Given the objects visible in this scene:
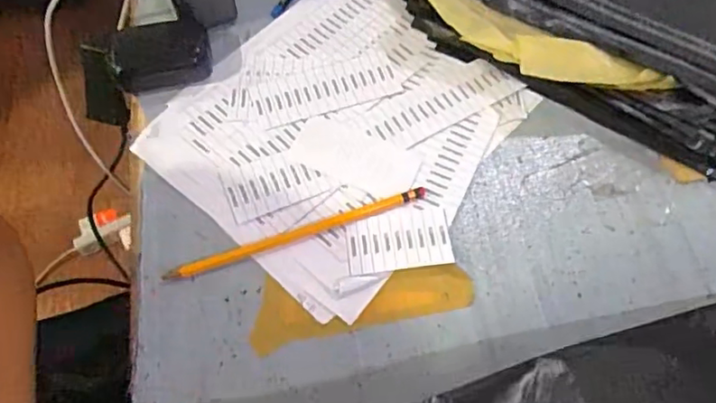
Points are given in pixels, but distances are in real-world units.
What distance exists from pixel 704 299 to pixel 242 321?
310 millimetres

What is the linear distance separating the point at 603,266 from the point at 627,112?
0.404 feet

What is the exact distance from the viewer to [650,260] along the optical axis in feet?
1.34

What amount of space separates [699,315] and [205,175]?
1.151 feet

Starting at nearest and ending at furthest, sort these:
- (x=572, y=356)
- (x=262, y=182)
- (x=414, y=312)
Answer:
(x=572, y=356)
(x=414, y=312)
(x=262, y=182)

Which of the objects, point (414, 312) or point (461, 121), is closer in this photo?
point (414, 312)

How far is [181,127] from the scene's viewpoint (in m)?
0.45

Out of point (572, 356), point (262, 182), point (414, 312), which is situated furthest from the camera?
point (262, 182)

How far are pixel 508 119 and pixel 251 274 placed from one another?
0.23 metres

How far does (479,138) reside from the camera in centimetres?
44.6

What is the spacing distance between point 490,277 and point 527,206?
6.5 cm

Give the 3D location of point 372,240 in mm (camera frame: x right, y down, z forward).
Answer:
(10, 26, 408)

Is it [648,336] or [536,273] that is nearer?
[648,336]

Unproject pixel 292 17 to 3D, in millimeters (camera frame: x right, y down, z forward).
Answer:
(-57, -161, 499)

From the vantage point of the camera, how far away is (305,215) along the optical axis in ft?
1.36

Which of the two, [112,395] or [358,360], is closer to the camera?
[358,360]

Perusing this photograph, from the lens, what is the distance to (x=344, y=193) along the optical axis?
16.76 inches

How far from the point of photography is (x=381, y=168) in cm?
43.2

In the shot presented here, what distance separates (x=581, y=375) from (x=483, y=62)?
0.839 feet

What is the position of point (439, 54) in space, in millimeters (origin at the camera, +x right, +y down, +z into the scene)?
(69, -125, 485)

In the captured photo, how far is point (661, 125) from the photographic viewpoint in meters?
0.43

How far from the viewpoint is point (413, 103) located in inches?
18.15

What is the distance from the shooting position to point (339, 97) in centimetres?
46.2
